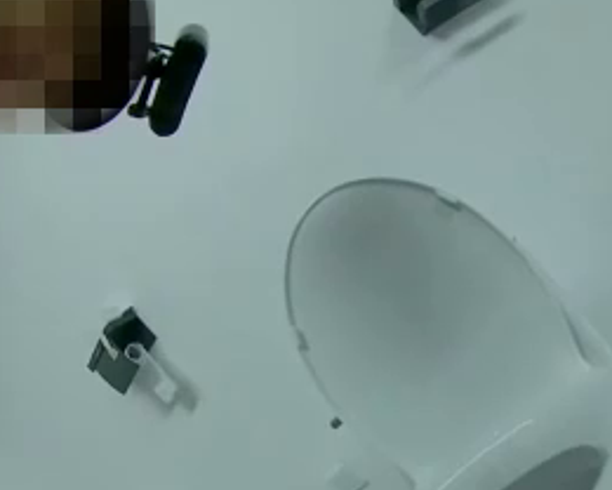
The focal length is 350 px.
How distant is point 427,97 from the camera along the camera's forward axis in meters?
0.727

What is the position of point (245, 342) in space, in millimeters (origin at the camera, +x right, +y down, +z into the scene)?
(-154, 228, 910)

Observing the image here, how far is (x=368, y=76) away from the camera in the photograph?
30.25 inches

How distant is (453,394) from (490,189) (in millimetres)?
456

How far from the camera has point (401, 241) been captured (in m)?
0.478

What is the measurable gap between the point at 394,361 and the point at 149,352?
79.3cm

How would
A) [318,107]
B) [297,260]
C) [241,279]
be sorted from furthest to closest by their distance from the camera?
[241,279]
[318,107]
[297,260]

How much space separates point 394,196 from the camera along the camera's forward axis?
0.487 metres

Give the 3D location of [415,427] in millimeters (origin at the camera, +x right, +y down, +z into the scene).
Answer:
(138, 250, 440)

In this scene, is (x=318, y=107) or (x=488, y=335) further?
(x=318, y=107)

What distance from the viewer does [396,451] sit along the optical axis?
0.446 m

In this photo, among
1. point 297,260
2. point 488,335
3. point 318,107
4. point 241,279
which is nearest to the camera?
point 488,335

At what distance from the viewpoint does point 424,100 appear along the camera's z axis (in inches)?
28.68

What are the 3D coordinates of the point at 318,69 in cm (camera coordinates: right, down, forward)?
(0.6, -36.9, 80.4)

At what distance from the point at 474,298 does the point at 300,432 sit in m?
0.670

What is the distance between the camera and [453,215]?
0.446 m

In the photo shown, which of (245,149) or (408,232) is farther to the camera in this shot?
(245,149)

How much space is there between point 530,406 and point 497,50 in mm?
701

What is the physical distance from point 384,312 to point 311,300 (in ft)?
0.358

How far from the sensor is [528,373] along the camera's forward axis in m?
0.373

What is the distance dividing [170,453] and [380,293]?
37.97 inches

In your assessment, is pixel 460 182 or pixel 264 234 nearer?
pixel 460 182

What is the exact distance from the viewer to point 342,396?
495 millimetres
